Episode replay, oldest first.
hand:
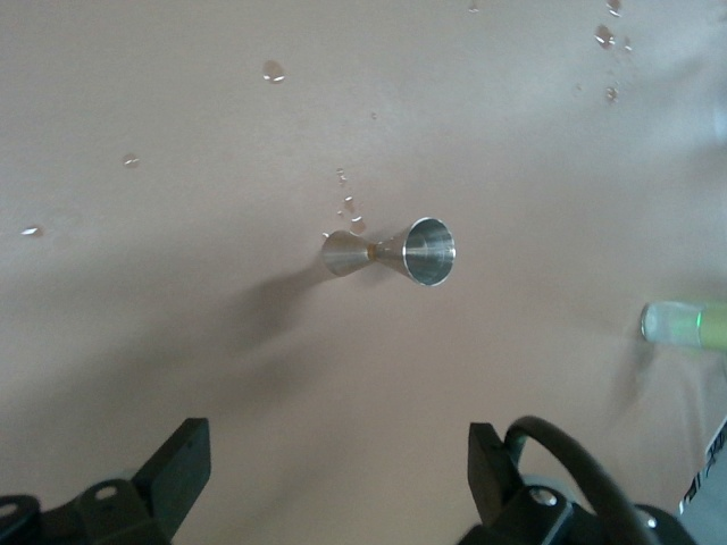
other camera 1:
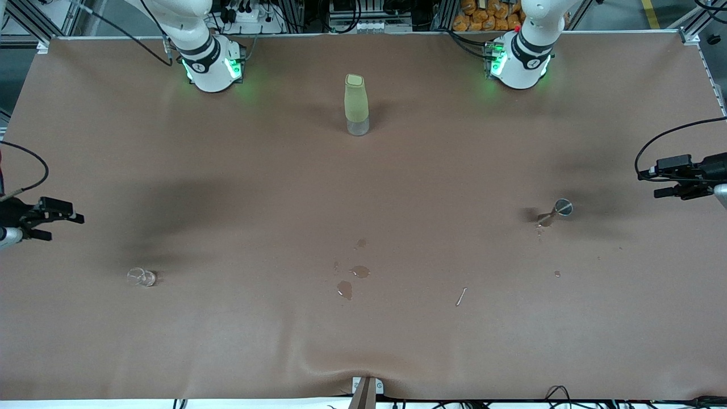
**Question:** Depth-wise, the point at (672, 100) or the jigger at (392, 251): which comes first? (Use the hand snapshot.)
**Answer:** The jigger at (392, 251) is closest.

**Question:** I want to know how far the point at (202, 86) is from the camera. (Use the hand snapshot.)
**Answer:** Around 323 millimetres.

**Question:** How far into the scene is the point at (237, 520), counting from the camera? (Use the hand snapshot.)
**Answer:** That's 349 millimetres.

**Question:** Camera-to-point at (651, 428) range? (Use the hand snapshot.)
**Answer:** About 798 millimetres from the camera.

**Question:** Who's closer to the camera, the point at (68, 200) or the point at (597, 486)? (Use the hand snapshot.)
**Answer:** The point at (597, 486) sits closer.

